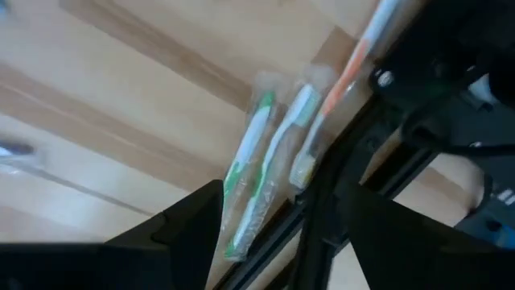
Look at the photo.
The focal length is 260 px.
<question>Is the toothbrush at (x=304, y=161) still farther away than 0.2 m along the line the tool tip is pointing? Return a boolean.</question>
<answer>false</answer>
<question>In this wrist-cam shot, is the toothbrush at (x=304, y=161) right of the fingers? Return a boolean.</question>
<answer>true</answer>
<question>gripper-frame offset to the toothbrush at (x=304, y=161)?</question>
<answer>right by 0.027 m, then down by 0.032 m, then forward by 0.100 m</answer>
